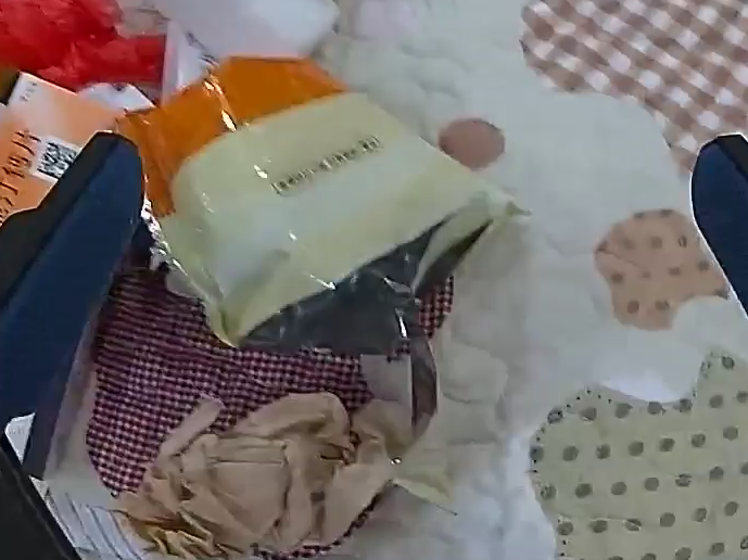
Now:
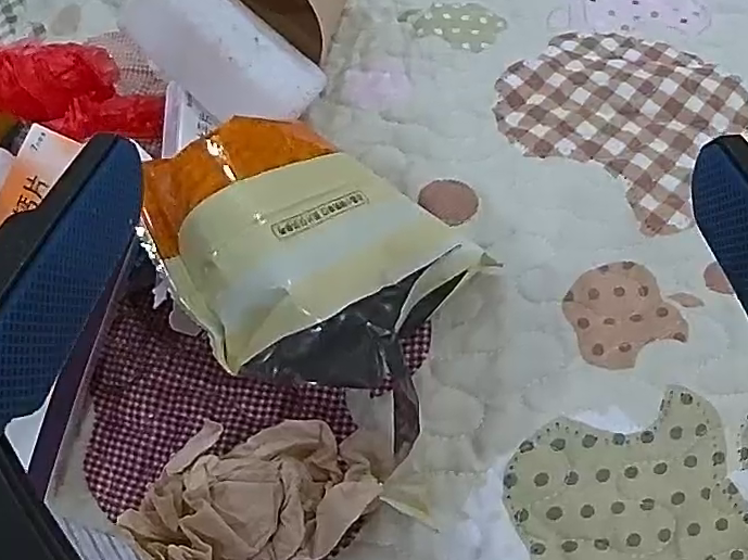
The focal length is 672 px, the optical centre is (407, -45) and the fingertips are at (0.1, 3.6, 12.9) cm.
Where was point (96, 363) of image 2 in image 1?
[96, 328]
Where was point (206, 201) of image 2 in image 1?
[202, 151]
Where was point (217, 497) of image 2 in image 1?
[216, 481]
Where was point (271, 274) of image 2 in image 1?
[273, 233]
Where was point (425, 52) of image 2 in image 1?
out of view
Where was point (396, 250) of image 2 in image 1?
[412, 202]
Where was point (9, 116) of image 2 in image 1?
[5, 66]
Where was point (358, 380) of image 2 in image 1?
[372, 345]
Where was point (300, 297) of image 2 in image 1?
[304, 260]
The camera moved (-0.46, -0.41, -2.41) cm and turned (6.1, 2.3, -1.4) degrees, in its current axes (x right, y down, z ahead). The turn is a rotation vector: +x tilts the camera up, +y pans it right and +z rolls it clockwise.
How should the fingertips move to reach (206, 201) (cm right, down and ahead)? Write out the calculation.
In image 1: (202, 151)
Lens distortion: large, but it has little effect on this depth
Without the rotation = (202, 151) rotated by (-6.1, -2.3, 1.4) degrees = (158, 229)
Shift in x = 158 - 206 = -48 px
Pixels from centre = 158 - 407 = -249 px
Depth = (focal length × move right - pixels from centre × move ahead) / shift = (672 × (-0.46) - (-249) × (-2.41)) / (-48) = (-309.12 - 600.09) / (-48) = -909.21 / (-48) = 18.9 cm
Right of the camera ≈ -6.1 cm
Down from the camera ≈ 7.5 cm
Offset = (right, down, depth) - fingertips = (-6.1, 7.5, 18.9) - (0.1, 3.6, 12.9) = (-6.2, 3.9, 6.0) cm
Between the fingers? no
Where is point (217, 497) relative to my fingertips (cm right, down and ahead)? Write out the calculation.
In image 1: (216, 481)
Lens distortion: too large to triangulate
Depth ≈ 13.5 cm
Right of the camera ≈ -5.3 cm
Down from the camera ≈ 15.0 cm
Offset = (right, down, depth) - fingertips = (-5.3, 15.0, 13.5) - (0.1, 3.6, 12.9) = (-5.4, 11.4, 0.6) cm
Between the fingers? no
